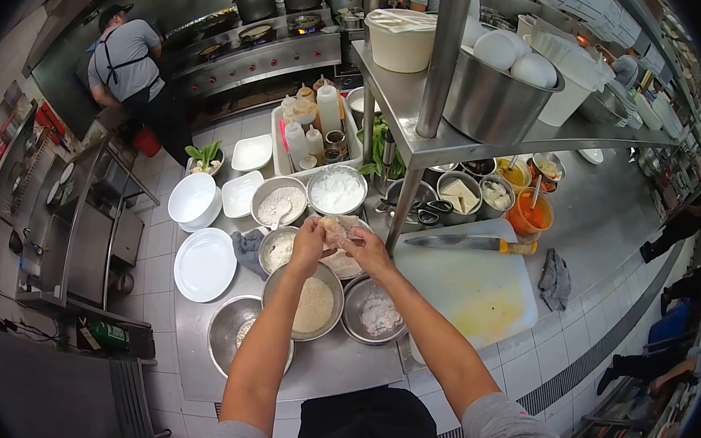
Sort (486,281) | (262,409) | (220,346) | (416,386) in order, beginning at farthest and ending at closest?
(416,386) → (486,281) → (220,346) → (262,409)

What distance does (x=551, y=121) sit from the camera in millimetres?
298

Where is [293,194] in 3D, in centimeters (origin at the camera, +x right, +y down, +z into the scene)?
(-16.5, -7.2, 73.0)

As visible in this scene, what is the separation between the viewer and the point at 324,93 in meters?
0.70

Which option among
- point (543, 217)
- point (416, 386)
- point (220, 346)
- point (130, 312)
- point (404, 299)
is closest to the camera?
point (404, 299)

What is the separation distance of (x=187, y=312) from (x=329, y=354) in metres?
0.45

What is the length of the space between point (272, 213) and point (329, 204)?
0.16 m

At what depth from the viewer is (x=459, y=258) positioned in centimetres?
64.6

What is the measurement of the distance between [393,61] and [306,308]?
0.51m

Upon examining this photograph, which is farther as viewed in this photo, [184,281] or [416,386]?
[416,386]

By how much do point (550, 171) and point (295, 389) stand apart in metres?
1.08

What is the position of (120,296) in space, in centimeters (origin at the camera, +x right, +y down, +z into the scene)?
(-183.3, 60.1, 135.7)

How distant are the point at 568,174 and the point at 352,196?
965 mm

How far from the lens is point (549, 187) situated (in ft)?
2.36

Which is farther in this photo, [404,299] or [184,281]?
[184,281]

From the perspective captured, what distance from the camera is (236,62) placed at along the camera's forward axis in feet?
5.29

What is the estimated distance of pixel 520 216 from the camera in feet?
2.11

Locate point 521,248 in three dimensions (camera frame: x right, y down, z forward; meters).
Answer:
(0.496, 0.080, 0.619)

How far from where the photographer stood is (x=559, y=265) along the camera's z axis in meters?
0.60

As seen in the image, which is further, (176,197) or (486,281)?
(176,197)

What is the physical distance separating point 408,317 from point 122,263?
2272 mm

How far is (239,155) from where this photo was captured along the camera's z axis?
0.81 metres

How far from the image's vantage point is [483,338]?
0.54m
